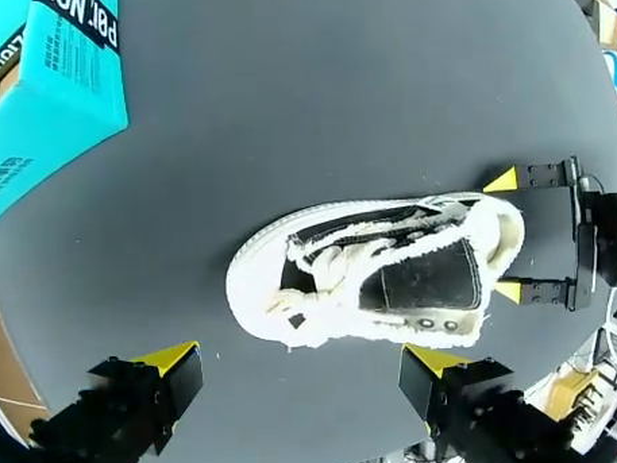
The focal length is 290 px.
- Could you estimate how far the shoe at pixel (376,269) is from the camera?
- roughly 16.1 centimetres
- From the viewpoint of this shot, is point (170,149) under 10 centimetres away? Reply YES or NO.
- NO
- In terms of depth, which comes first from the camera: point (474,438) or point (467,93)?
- point (474,438)
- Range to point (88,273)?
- roughly 23.1 centimetres
